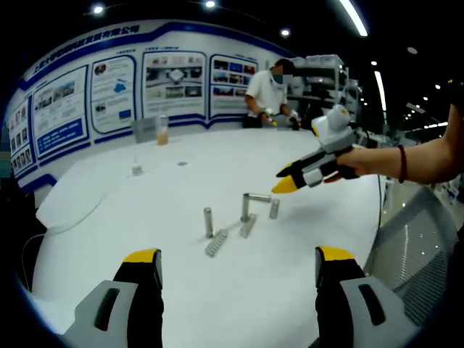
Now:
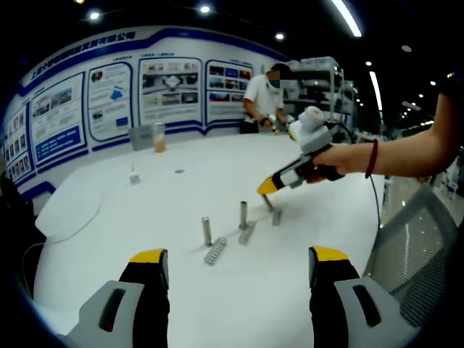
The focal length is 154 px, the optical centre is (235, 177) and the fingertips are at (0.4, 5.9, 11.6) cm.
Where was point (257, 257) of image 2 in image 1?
[258, 251]
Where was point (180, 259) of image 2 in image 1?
[180, 251]
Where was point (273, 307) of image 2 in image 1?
[275, 301]
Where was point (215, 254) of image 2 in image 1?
[216, 246]
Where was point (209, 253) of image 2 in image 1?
[210, 245]
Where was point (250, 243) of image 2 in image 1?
[251, 236]
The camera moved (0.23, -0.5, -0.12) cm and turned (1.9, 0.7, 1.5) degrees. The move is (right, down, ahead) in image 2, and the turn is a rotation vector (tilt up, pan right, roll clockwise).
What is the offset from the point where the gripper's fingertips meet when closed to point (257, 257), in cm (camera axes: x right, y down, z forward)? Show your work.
Match in image 1: (258, 251)
Lens distortion: small
Corrected for the turn = (258, 251) rotated by (-1.9, -0.7, -1.5) degrees = (258, 257)
Parallax in x = 258 - 257 = 1 px, too small to triangulate
Depth ≈ 22.0 cm
Right of the camera ≈ 3.4 cm
Down from the camera ≈ 12.8 cm
Offset = (right, down, depth) - fingertips = (3.4, 12.8, 22.0) - (0.4, 5.9, 11.6) = (3.0, 6.9, 10.4) cm
Would closing now pinch that exact spot? no
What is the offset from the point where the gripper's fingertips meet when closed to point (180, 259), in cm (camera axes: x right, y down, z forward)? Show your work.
Match in image 1: (180, 251)
Lens distortion: too large to triangulate
Depth ≈ 21.1 cm
Right of the camera ≈ -8.9 cm
Down from the camera ≈ 13.3 cm
Offset = (right, down, depth) - fingertips = (-8.9, 13.3, 21.1) - (0.4, 5.9, 11.6) = (-9.3, 7.4, 9.5) cm
Would closing now pinch that exact spot? no
